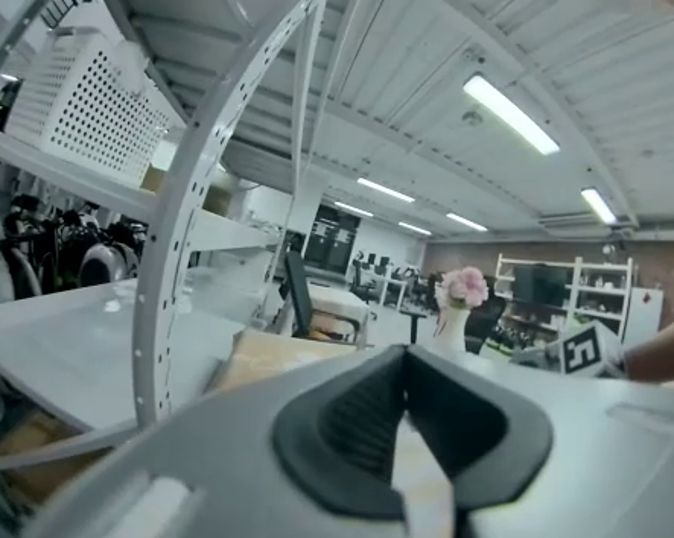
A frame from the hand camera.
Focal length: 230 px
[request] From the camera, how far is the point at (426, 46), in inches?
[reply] Around 51.2 in
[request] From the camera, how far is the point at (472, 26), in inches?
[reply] Around 32.2 in
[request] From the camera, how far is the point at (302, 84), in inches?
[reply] Around 19.3 in
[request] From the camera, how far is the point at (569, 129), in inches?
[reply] Around 45.7 in
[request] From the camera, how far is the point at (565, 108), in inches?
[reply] Around 40.9 in
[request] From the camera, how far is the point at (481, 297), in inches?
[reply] Around 20.4 in
